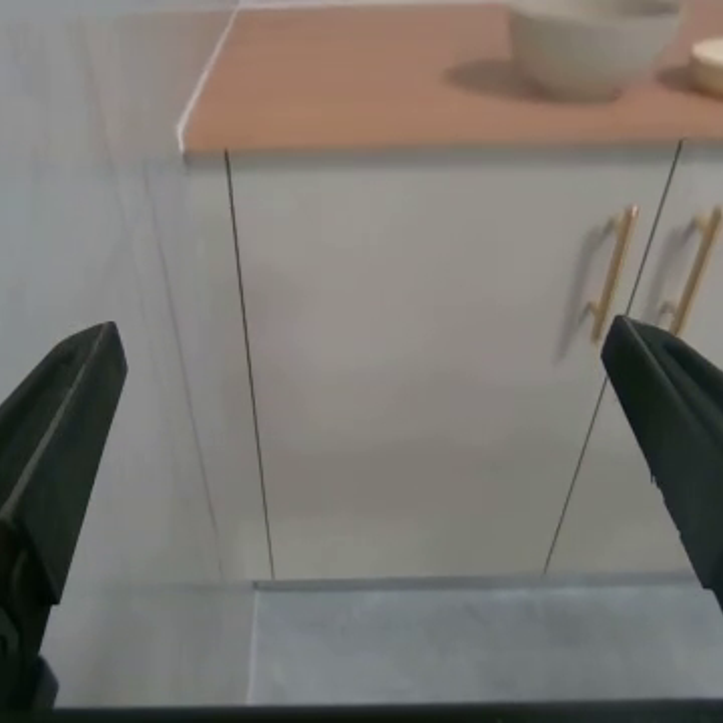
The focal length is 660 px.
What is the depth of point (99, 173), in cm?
29.3
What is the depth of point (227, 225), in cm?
54.8
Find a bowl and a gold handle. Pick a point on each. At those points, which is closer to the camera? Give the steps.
Bowl: pixel (587, 43), depth ~ 50.5 cm
Gold handle: pixel (623, 248), depth ~ 57.7 cm
Compare the depths: 50.5 < 57.7
Closer: bowl
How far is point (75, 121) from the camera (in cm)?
26.6
